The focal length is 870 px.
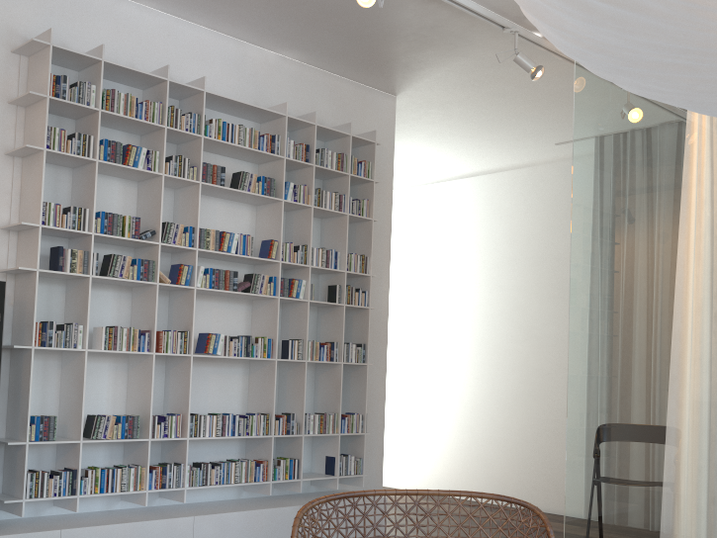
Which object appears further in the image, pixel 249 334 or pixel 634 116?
pixel 249 334

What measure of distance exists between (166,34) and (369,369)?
223 centimetres

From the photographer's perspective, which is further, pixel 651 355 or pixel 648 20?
pixel 651 355

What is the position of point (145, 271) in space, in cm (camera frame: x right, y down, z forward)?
(-99, 1, 408)

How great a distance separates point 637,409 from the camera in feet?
8.81

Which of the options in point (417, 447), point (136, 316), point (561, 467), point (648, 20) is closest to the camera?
point (648, 20)

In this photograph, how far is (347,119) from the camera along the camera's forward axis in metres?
5.34

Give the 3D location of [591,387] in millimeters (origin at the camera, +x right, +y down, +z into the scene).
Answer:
(759, 384, 2812)

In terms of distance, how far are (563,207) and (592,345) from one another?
420 cm

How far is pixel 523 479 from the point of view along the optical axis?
6.84m

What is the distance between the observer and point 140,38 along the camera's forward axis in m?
4.39

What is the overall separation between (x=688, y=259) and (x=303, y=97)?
2.96m

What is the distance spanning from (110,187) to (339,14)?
141 cm

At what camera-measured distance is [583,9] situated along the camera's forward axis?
1.21 meters

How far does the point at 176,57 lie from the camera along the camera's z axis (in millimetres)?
4528

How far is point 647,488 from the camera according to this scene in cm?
263

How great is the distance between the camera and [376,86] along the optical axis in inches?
215

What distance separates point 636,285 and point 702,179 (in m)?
0.37

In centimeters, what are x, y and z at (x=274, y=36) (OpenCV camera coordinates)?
(-44, -123, 474)

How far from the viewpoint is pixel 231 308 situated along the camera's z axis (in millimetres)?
4658

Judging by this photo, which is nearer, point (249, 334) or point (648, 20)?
point (648, 20)

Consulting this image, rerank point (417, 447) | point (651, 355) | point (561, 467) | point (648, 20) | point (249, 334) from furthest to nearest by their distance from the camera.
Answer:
point (417, 447)
point (561, 467)
point (249, 334)
point (651, 355)
point (648, 20)

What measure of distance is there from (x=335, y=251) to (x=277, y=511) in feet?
4.82
